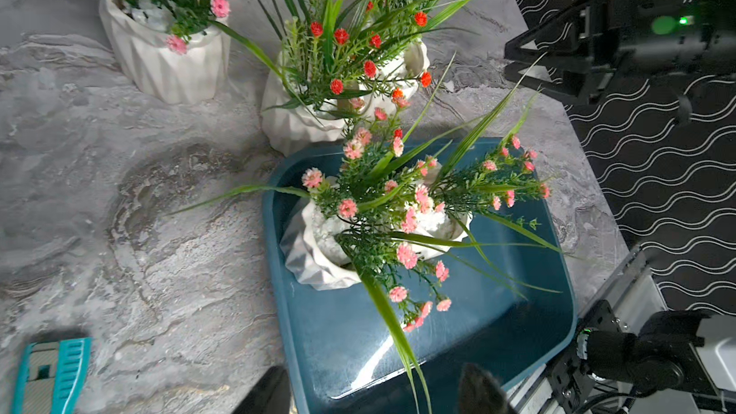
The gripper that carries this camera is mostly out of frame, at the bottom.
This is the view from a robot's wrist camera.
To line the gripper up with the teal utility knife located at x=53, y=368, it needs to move 215 mm to the left.
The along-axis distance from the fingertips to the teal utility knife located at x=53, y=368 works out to 74 mm.
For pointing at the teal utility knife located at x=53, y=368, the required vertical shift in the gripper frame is down.
